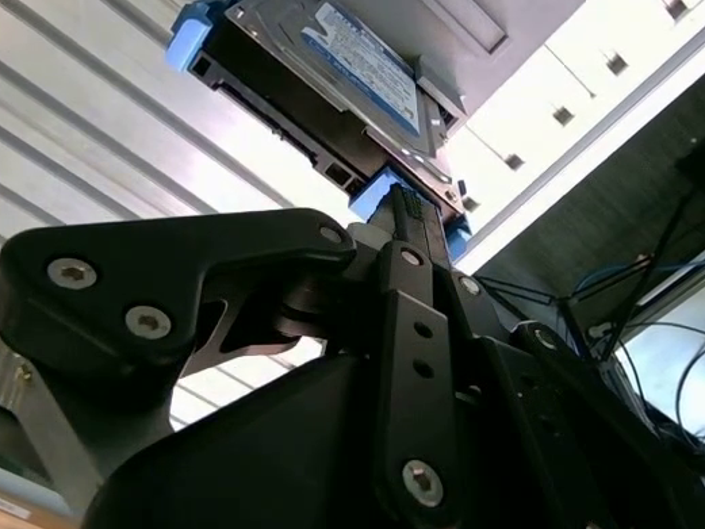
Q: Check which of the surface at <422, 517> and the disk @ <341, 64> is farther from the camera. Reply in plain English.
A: That would be the disk @ <341, 64>.
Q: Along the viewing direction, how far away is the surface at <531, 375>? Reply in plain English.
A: 9.1 centimetres or so.
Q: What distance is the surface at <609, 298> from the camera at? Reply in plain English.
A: Roughly 136.4 centimetres from the viewpoint.
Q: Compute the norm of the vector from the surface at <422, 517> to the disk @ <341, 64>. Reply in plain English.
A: I'd say 17.3 centimetres.
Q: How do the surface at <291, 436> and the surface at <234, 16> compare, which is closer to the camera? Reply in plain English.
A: It looks like the surface at <291, 436> is nearer.
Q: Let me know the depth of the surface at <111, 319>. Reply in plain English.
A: Roughly 7.3 centimetres from the viewpoint.
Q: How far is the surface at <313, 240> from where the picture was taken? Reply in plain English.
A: Close to 11.0 centimetres.
